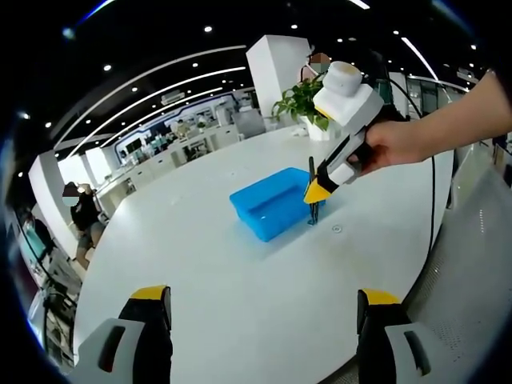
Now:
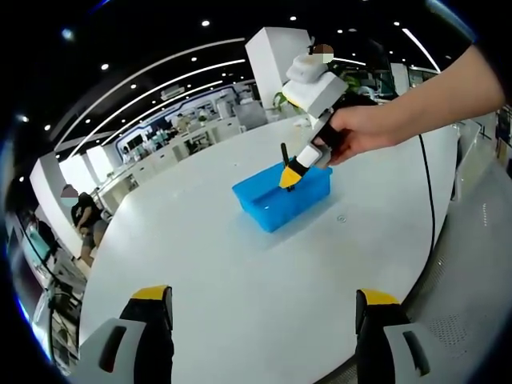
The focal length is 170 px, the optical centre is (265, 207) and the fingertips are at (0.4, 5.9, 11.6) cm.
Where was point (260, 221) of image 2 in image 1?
[256, 230]
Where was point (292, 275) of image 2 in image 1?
[288, 283]
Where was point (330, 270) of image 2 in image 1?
[325, 278]
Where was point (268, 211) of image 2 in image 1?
[264, 221]
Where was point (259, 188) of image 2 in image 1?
[256, 198]
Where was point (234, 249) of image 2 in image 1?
[231, 256]
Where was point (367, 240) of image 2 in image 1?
[363, 249]
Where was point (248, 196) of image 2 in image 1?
[245, 205]
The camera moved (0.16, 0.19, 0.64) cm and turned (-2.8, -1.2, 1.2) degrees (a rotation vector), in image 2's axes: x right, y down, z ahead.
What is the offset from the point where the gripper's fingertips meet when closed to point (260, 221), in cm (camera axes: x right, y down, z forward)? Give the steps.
In image 1: (256, 230)
Lens distortion: small
Without the rotation = (256, 230) rotated by (2.8, 1.2, -1.2) degrees = (260, 222)
Parallax in y = 222 - 221 = 1 px, too small to triangulate
Estimated depth ≈ 28.4 cm
Right of the camera = (x - centre x) * depth / focal length = (260 - 265) * 28.4 / 170 = -0.8 cm
Down from the camera = (y - centre y) * depth / focal length = (221 - 207) * 28.4 / 170 = 2.3 cm
Offset = (right, down, depth) - fingertips = (-0.8, 2.3, 28.4) - (0.4, 5.9, 11.6) = (-1.2, -3.6, 16.8) cm
If I closed now, would that point be between the fingertips? no
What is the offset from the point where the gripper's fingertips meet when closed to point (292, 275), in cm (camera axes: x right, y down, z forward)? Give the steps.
In image 1: (288, 283)
Lens distortion: small
Without the rotation = (288, 283) rotated by (2.8, 1.2, -1.2) degrees = (293, 273)
Parallax in y = 273 - 275 = -2 px, too small to triangulate
Estimated depth ≈ 21.5 cm
Right of the camera ≈ 3.6 cm
Down from the camera ≈ 9.2 cm
Offset = (right, down, depth) - fingertips = (3.6, 9.2, 21.5) - (0.4, 5.9, 11.6) = (3.2, 3.3, 9.9) cm
If I closed now, would that point be between the fingertips? no
